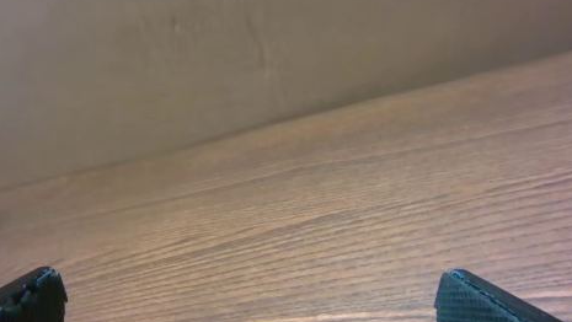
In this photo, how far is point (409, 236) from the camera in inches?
13.97

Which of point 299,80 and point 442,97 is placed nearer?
point 442,97

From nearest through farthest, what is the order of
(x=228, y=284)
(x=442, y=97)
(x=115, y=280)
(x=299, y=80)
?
(x=228, y=284) < (x=115, y=280) < (x=442, y=97) < (x=299, y=80)

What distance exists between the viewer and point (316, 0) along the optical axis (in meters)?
0.53

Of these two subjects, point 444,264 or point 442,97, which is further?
point 442,97

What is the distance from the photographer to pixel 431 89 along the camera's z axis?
0.59 meters

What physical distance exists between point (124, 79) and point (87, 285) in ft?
1.05

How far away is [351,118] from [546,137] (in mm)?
236

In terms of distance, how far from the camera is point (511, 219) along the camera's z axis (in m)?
0.34

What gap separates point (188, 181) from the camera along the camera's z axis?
0.56 m

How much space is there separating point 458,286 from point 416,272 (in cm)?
24.5

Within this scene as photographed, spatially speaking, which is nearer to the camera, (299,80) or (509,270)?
(509,270)

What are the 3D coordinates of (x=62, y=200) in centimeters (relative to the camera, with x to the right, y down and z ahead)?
(-37.6, 6.8, 63.9)

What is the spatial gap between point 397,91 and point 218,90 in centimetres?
27.2

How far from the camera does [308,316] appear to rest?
1.029 ft

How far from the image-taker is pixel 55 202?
0.64 metres

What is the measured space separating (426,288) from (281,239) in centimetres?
14.3

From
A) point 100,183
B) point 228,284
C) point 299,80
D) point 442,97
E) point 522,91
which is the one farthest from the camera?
point 100,183

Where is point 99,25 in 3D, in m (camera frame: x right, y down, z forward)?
(-0.271, -0.197, 0.546)

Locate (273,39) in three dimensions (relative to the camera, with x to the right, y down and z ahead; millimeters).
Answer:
(-19, -173, 564)

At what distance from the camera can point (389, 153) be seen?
0.48 meters

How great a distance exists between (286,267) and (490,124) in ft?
0.93

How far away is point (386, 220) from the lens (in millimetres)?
379
